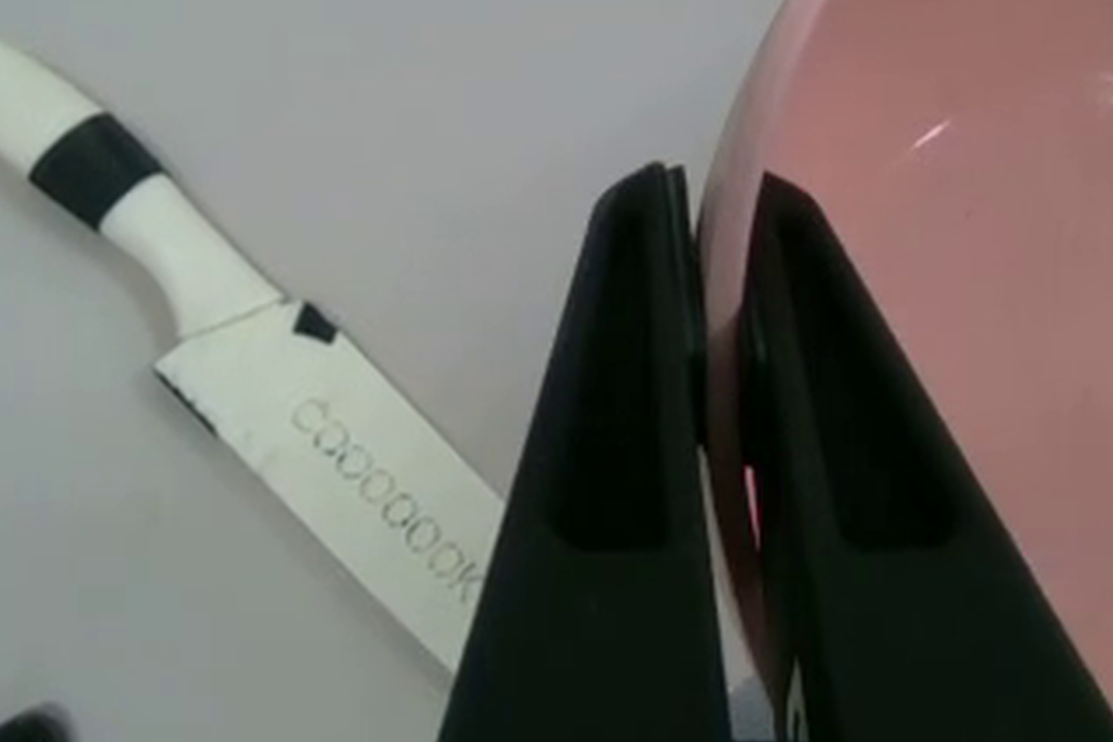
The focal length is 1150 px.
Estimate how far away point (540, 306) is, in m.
0.357
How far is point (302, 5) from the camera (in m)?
0.384
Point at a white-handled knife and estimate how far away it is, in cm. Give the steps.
Location: (267, 372)
Endpoints: (169, 385), (271, 283)
Apparent size = √((271 - 169)² + (385 - 283)²) = 144 px
True size ≈ 3.9 cm
Depth = focal length · true size / apparent size = 1150 · 3.9 / 144 = 31.1 cm
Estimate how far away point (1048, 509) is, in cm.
15.5
